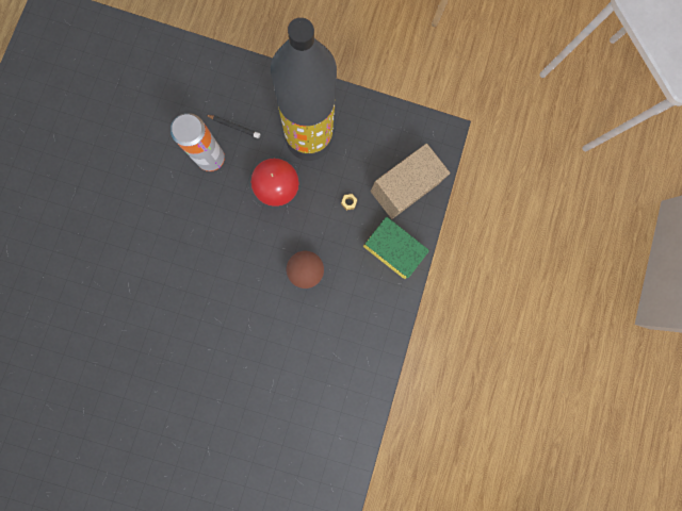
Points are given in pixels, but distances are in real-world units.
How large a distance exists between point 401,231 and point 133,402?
0.562 m

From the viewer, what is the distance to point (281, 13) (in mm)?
1717

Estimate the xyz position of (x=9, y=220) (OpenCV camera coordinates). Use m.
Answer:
(-0.600, -0.063, 0.707)

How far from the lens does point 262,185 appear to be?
0.665m

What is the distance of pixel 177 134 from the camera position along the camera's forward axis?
0.603 metres

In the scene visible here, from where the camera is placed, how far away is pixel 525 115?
5.671ft

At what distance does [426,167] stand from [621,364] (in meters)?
1.531

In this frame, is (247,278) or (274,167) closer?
(274,167)

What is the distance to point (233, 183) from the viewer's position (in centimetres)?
73.5

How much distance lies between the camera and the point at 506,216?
5.506ft

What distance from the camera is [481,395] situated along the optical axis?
62.90 inches

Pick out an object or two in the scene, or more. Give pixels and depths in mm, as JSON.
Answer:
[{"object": "can", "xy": [197, 142], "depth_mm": 607}, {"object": "ball", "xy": [305, 269], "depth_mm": 660}, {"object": "sponge", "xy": [395, 248], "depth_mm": 703}, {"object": "pen", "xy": [234, 126], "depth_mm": 736}]

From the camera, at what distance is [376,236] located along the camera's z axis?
70.3 centimetres

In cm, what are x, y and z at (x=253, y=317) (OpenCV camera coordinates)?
(-16.0, 11.4, 71.3)

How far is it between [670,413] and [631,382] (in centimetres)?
20.5

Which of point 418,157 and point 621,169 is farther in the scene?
point 621,169

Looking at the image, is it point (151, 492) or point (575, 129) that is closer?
point (151, 492)

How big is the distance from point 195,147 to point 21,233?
381mm
